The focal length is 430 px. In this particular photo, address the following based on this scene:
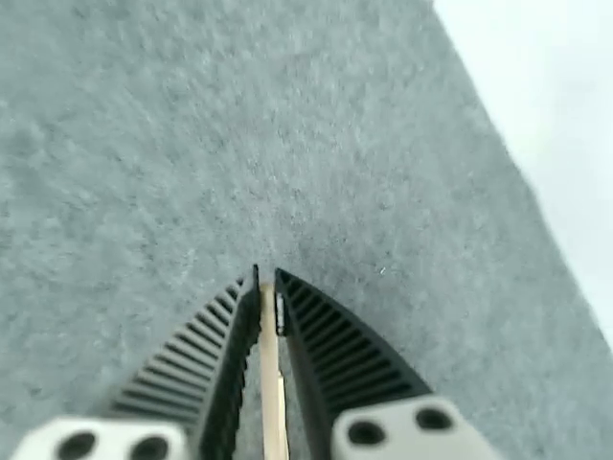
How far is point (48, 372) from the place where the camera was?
0.703 feet

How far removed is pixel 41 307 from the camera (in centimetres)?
21.6

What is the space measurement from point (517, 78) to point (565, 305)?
0.182 meters

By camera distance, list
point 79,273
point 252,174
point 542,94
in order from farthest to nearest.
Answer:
1. point 542,94
2. point 252,174
3. point 79,273

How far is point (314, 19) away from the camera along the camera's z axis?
290mm

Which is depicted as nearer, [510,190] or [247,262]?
[247,262]

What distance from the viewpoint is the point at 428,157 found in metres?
0.312

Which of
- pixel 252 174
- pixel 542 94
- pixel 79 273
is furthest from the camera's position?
pixel 542 94

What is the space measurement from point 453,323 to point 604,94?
6.98 inches

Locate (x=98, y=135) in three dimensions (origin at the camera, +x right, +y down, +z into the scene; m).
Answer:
(-0.111, -0.052, 0.233)

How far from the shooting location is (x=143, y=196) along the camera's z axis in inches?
9.38

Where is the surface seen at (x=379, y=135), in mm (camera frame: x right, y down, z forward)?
(51, -66, 299)

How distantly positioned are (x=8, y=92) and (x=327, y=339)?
8.60 inches

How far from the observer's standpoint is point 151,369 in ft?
0.294

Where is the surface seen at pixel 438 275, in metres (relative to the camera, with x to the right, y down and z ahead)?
(0.093, 0.031, 0.305)

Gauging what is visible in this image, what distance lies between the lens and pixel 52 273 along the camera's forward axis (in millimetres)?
219

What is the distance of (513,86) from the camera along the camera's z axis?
320 millimetres

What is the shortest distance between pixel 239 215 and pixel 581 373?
0.304m

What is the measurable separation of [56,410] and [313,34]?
0.867ft

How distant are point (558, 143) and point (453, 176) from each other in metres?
0.078

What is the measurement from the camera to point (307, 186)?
0.903 feet

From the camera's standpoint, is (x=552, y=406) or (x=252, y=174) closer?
(x=252, y=174)

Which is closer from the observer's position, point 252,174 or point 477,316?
point 252,174
